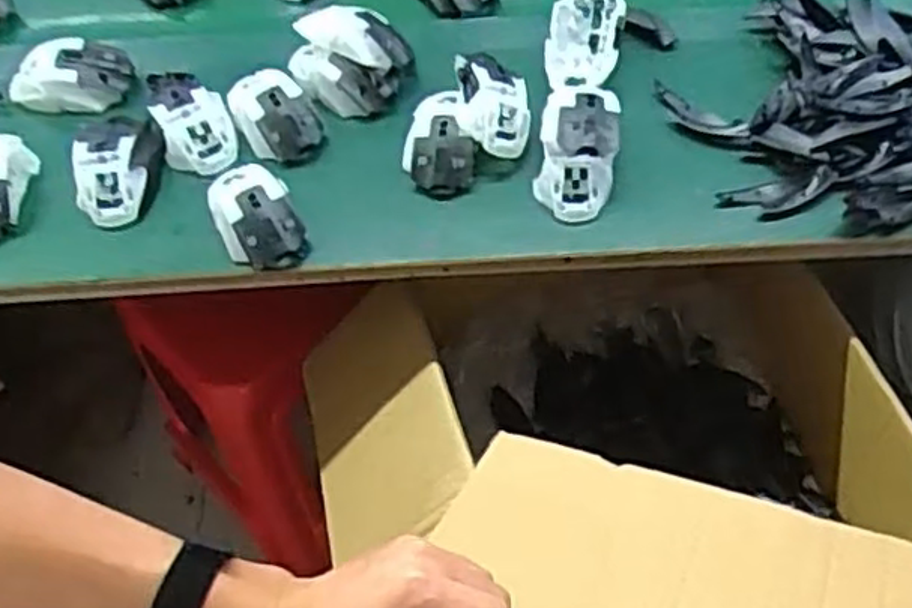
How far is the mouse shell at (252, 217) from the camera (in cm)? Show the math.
Opposite edges: (237, 165), (282, 270)
True size: about 9.7 cm
Size in pixels = sqrt((282 - 237)^2 + (270 - 165)^2) = 114 px
Focal length: about 930 px
Depth = focal length * true size / size in pixels = 930 * 9.7 / 114 = 79.1 cm
